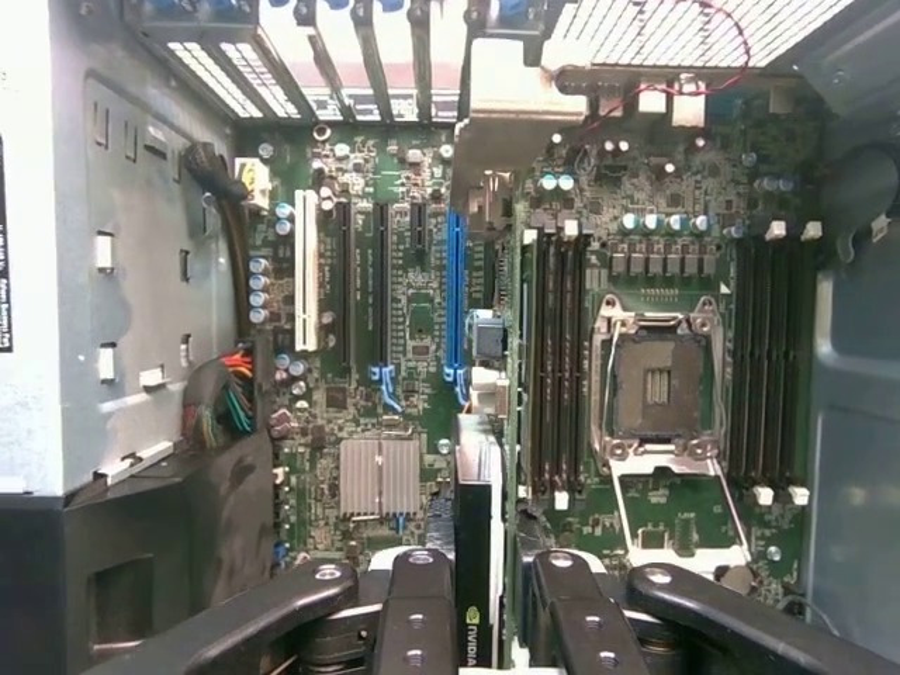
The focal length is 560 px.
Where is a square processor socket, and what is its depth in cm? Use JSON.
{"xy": [657, 369], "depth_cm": 31.4}
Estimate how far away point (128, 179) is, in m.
0.20
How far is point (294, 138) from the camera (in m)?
0.30
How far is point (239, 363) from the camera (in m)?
0.28
